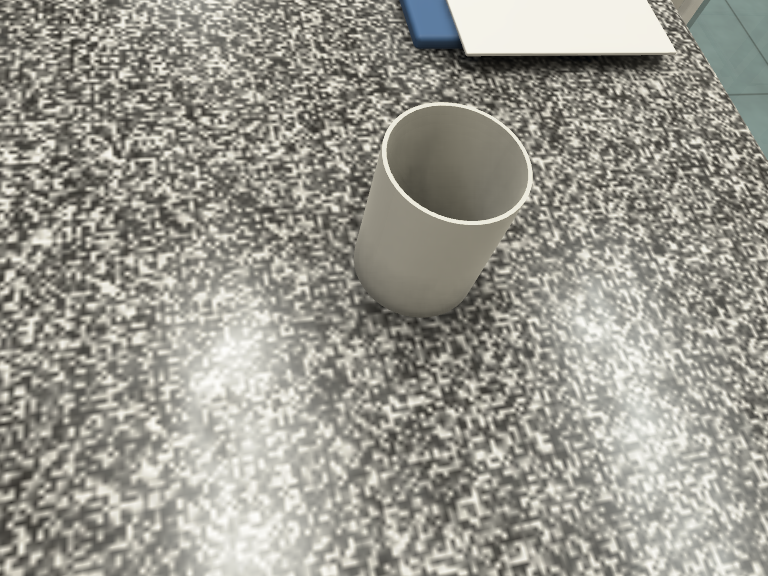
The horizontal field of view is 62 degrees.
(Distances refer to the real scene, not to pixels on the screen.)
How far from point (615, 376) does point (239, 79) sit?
29.1 centimetres

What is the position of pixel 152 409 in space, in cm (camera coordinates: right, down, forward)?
(-10.8, 5.7, 29.7)

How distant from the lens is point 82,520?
0.885 feet

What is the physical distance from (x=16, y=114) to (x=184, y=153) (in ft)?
0.315

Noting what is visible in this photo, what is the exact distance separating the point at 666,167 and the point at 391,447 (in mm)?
281

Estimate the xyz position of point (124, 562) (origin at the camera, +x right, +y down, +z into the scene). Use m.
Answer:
(-0.108, 0.115, 0.265)

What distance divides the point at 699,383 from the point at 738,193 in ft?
0.519

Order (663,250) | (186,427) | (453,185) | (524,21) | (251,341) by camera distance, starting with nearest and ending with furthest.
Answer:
(186,427) < (251,341) < (453,185) < (663,250) < (524,21)

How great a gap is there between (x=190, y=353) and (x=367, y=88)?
0.706 ft

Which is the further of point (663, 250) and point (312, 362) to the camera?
point (663, 250)

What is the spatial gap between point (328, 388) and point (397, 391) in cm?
3.5

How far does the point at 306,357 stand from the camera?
0.323 m

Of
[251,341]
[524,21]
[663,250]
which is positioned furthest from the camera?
[524,21]

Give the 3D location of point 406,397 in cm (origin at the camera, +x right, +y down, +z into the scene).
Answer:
(1.1, 5.6, 32.3)

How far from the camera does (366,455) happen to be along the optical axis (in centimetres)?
30.5

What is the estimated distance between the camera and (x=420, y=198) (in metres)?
0.364

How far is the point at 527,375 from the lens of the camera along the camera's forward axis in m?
0.341

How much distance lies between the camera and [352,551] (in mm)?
283

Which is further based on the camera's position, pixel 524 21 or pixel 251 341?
pixel 524 21

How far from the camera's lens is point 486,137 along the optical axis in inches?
12.25

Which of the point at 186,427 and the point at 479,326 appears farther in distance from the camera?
the point at 479,326

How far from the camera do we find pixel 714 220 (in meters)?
0.421

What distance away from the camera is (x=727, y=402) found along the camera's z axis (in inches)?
13.99
